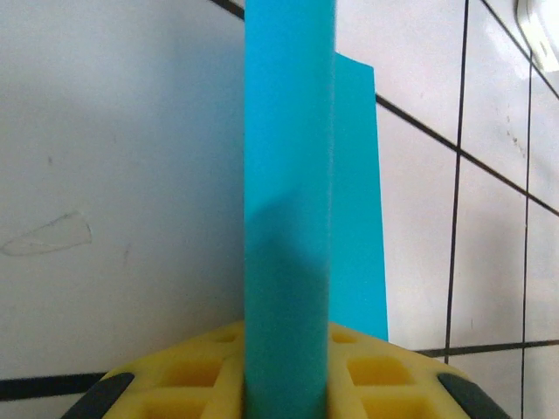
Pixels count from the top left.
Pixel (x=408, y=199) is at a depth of 5.8 in.
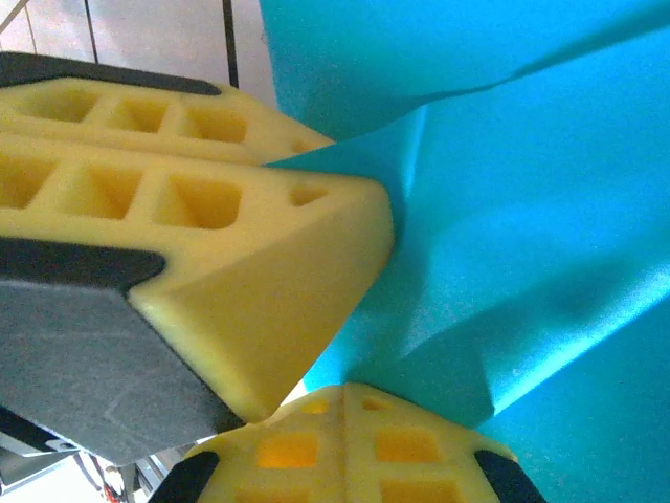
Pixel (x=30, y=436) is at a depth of 3.1 in.
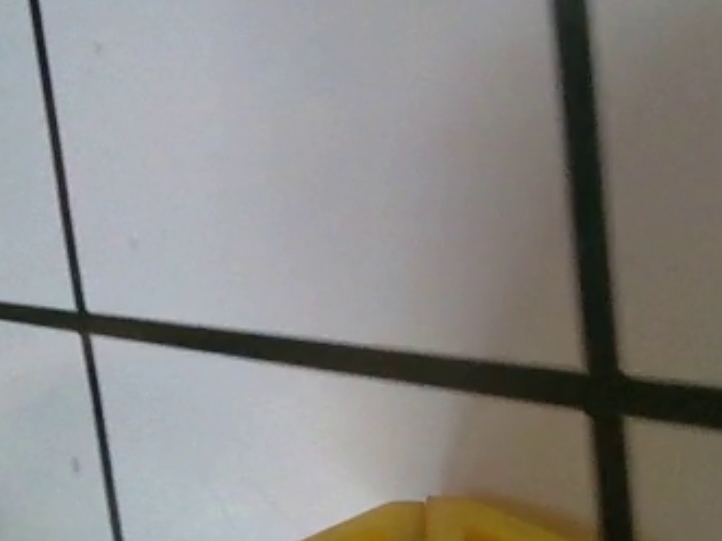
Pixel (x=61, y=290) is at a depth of 6.1 in.
